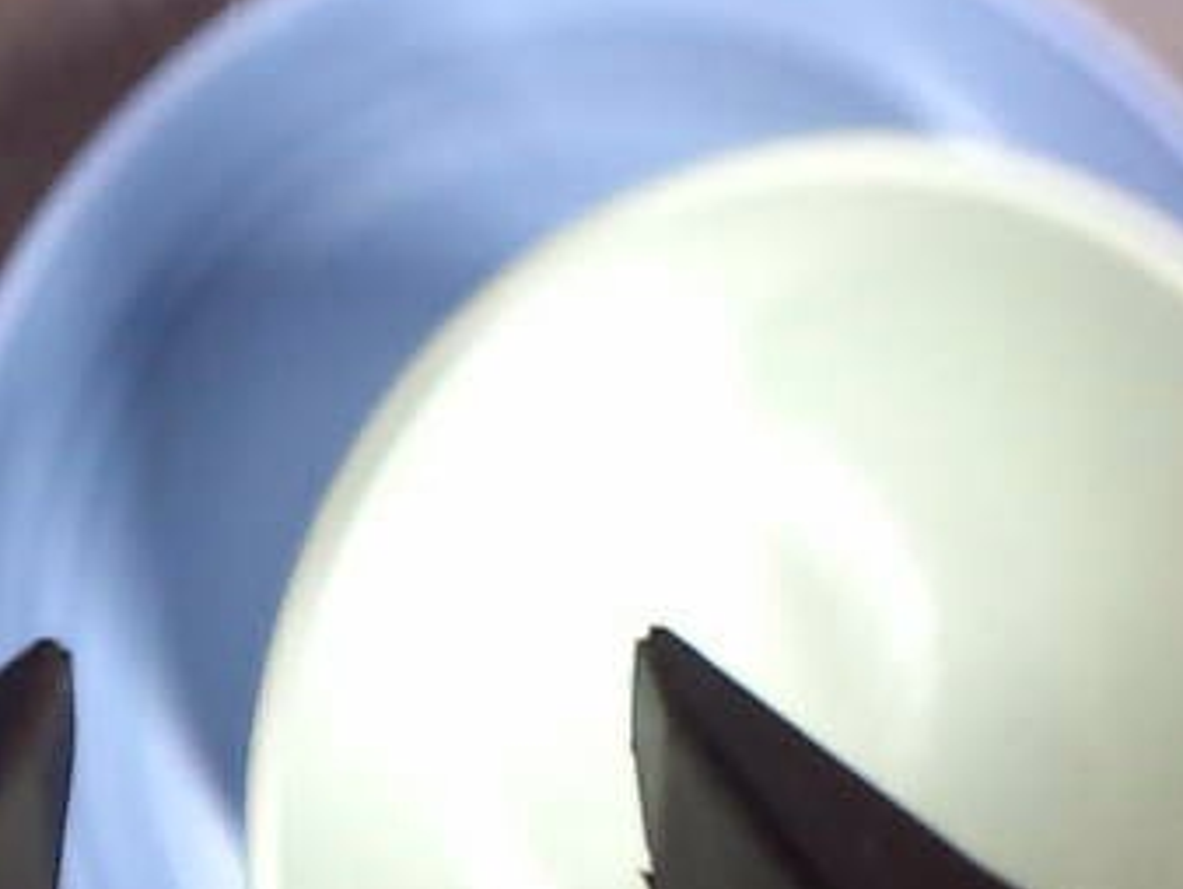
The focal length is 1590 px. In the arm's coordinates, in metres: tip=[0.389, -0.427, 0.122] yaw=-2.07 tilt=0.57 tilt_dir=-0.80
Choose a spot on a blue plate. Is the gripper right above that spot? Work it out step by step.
Blue plate: at (124, 477)
Going straight down, the gripper lands at: (303, 665)
Gap right in the image ≈ -0.016 m
Gap up in the image ≈ 0.022 m
Image right, in the arm's axes = (cos(yaw), sin(yaw)) = (cos(-2.07), sin(-2.07)) = (-0.479, -0.878)
Image up, in the arm's axes = (-sin(yaw), cos(yaw)) = (0.878, -0.479)
Move = gap right * image right + gap up * image up = -0.016 * (-0.479, -0.878) + 0.022 * (0.878, -0.479) = (0.027, 0.004) m
Goal = tip + move = (0.389, -0.427) + (0.027, 0.004) = (0.416, -0.423) m
Length of the move = sqrt(0.027^2 + 0.004^2) = 0.027 m
Lined up (within 0.02 m)? 0.027 >= 0.02, so no
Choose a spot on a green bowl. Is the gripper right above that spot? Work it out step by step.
Green bowl: at (862, 610)
Going straight down, the gripper lands at: (303, 665)
Gap right in the image ≈ 0.086 m
Gap up in the image ≈ 0.005 m
Image right, in the arm's axes = (cos(yaw), sin(yaw)) = (cos(-2.07), sin(-2.07)) = (-0.479, -0.878)
Image up, in the arm's axes = (-sin(yaw), cos(yaw)) = (0.878, -0.479)
Move = gap right * image right + gap up * image up = 0.086 * (-0.479, -0.878) + 0.005 * (0.878, -0.479) = (-0.037, -0.078) m
Goal = tip + move = (0.389, -0.427) + (-0.037, -0.078) = (0.352, -0.505) m
Length of the move = sqrt((-0.037)^2 + (-0.078)^2) = 0.086 m
Lined up (within 0.02 m)? 0.086 >= 0.02, so no
